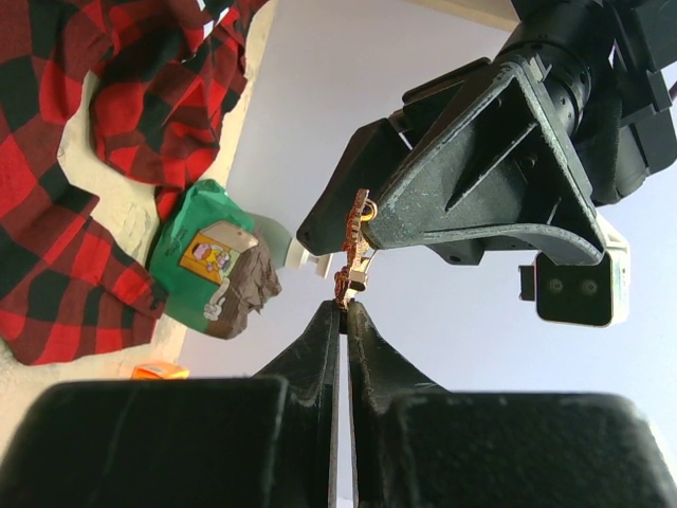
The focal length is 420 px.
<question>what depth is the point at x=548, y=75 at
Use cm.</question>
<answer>19</answer>
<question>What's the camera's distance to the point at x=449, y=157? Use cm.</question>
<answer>15</answer>
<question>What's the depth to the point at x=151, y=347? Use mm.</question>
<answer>575</answer>
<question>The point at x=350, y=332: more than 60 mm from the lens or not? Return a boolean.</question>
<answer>true</answer>
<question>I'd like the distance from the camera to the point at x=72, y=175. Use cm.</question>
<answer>32</answer>
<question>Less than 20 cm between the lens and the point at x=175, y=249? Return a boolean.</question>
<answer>false</answer>
